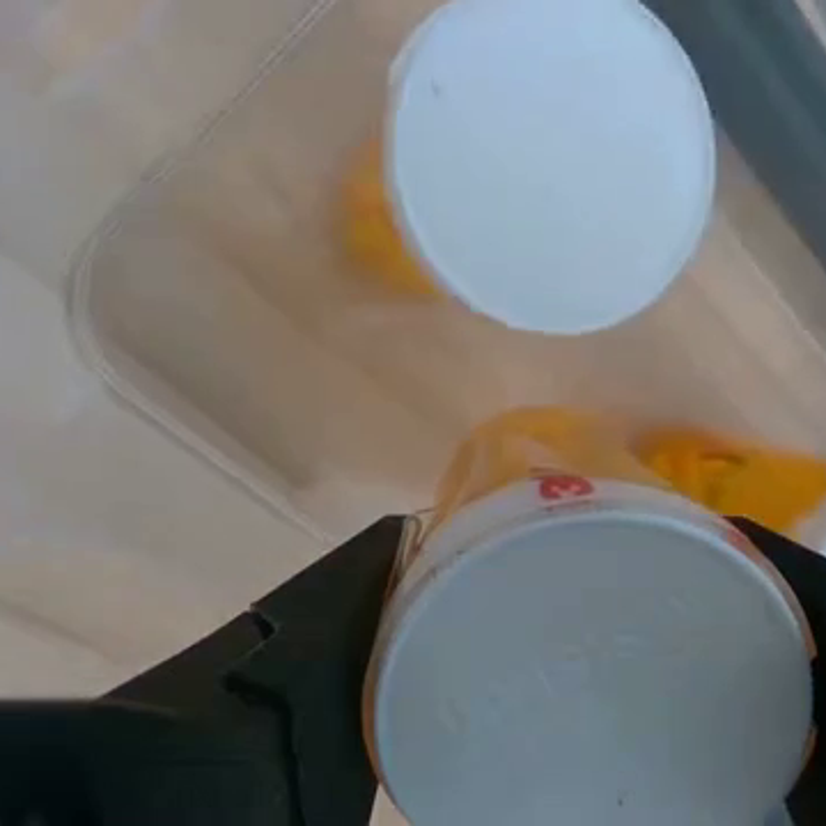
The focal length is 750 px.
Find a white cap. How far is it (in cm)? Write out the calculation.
Location: (588, 666)
Edge pixels: (377, 668), (808, 668)
Size in the image = 808 - 377 = 431 px
True size ≈ 4.3 cm
Distance from the camera = focal length · true size / size in the image = 750 · 4.3 / 431 = 7.5 cm
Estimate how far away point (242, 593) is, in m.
0.17
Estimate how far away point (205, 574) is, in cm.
16.7
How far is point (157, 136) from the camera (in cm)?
15.1
